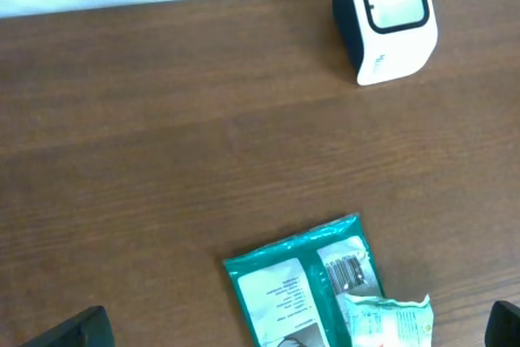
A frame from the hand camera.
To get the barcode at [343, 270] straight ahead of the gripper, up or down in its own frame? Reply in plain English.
You'd move down.
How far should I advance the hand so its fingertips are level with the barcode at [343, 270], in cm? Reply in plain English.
The barcode at [343, 270]: 22.5 cm.
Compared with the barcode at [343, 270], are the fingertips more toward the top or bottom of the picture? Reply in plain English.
The fingertips are closer to the bottom edge than the barcode at [343, 270].
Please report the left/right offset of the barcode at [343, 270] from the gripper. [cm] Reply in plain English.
That's 4.0 cm right.
